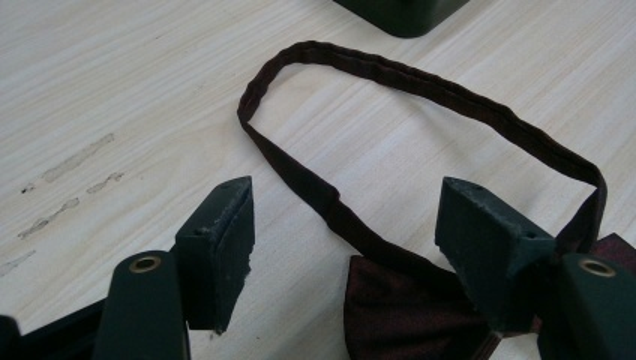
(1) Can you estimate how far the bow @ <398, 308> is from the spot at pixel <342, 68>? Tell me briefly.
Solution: Measured in 3D, the distance from the spot at pixel <342, 68> to the bow @ <398, 308> is 13.2 cm.
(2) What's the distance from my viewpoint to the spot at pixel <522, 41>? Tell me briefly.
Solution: The spot at pixel <522, 41> is at a depth of 19.7 cm.
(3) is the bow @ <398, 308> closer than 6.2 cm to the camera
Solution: no
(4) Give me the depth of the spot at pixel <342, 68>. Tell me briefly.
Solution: The camera is separated from the spot at pixel <342, 68> by 18.9 cm.
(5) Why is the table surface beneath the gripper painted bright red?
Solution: The table surface is not bright red; it is a pale, whitish wood-grain colour.
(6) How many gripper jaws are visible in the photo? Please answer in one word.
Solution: Two
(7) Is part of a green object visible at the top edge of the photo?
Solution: Yes, part of a dark green object is visible at the top edge.
